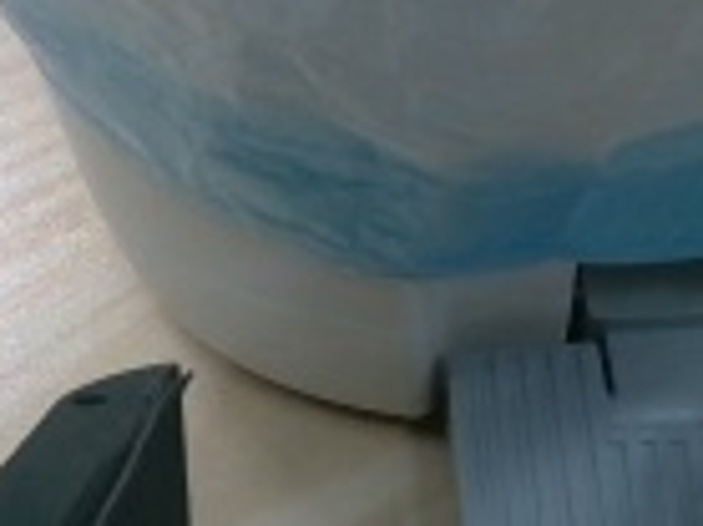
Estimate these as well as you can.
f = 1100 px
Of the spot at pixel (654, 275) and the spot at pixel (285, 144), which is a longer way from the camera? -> The spot at pixel (654, 275), I'd say.
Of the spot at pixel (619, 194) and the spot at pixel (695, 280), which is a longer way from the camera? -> The spot at pixel (695, 280), I'd say.
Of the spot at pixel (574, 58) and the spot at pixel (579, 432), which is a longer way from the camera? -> The spot at pixel (579, 432), I'd say.
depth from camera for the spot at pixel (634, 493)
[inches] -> Roughly 4.5 inches from the viewpoint.
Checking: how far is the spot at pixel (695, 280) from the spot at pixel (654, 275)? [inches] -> It's about 0.2 inches.
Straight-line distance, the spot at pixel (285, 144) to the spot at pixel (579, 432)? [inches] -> Roughly 2.0 inches.
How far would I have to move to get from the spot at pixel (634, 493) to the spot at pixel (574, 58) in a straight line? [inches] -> Around 2.3 inches, point to point.
